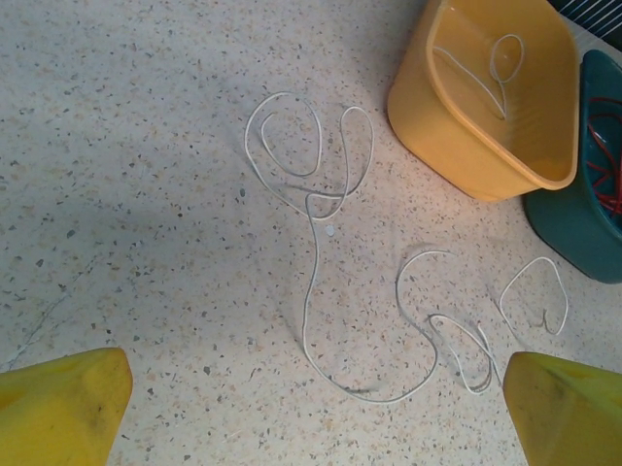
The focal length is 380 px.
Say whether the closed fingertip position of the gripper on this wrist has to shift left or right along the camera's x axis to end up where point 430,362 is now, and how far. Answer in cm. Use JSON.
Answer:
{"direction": "right", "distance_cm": 8.1}

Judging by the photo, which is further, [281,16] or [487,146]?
[281,16]

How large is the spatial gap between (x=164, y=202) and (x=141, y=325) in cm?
6.8

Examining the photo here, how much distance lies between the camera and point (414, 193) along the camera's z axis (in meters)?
0.304

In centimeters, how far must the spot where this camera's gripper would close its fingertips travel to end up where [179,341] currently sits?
12.3

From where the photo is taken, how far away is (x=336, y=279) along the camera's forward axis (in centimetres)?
24.7

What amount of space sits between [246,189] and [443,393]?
7.49 inches

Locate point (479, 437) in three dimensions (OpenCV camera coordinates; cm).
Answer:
(11.6, 14.1, 25.8)

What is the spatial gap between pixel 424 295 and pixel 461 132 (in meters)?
0.119

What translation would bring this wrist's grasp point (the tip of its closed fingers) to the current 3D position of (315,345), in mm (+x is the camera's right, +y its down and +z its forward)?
(1, 33, 133)

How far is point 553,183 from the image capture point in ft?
0.914

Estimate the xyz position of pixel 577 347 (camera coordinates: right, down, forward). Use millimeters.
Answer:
(241, 103, 337)

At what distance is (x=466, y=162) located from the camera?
289mm

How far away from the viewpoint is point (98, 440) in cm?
8.2

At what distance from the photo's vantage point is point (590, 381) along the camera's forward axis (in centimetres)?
7.3

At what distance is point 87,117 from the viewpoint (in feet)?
0.680

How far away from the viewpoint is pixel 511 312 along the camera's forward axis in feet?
1.025

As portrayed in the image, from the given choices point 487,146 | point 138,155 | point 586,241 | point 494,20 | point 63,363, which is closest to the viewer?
point 63,363

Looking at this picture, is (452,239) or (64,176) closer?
(64,176)

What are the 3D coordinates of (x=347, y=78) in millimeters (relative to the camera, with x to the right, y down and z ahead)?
(30, -127, 311)

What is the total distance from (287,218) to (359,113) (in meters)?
0.119

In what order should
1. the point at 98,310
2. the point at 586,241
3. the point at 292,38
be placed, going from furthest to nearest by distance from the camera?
the point at 586,241, the point at 292,38, the point at 98,310

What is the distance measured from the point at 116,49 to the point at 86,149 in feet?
0.233

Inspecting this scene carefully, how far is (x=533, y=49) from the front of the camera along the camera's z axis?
1.345ft

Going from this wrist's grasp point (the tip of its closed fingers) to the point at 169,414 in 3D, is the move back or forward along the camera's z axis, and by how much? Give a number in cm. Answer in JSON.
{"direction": "forward", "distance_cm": 8.8}

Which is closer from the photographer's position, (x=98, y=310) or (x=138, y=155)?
(x=98, y=310)

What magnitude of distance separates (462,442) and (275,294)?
0.532 ft
